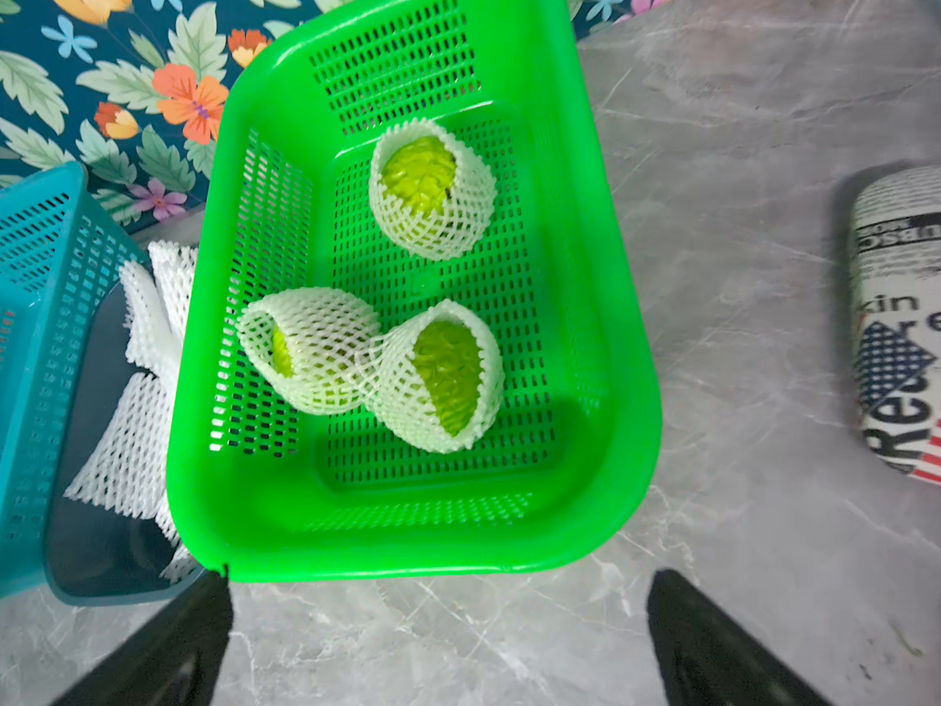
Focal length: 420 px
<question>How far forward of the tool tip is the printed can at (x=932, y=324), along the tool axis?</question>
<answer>Roughly 13.1 centimetres</answer>
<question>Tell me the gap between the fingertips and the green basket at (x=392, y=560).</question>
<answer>Roughly 11.2 centimetres</answer>
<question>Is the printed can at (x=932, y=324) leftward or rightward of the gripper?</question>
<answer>Right</answer>
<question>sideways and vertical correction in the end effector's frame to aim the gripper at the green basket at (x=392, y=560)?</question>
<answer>Left: 1.7 centimetres; down: 8.2 centimetres</answer>
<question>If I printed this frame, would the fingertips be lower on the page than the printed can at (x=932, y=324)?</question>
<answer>Yes</answer>
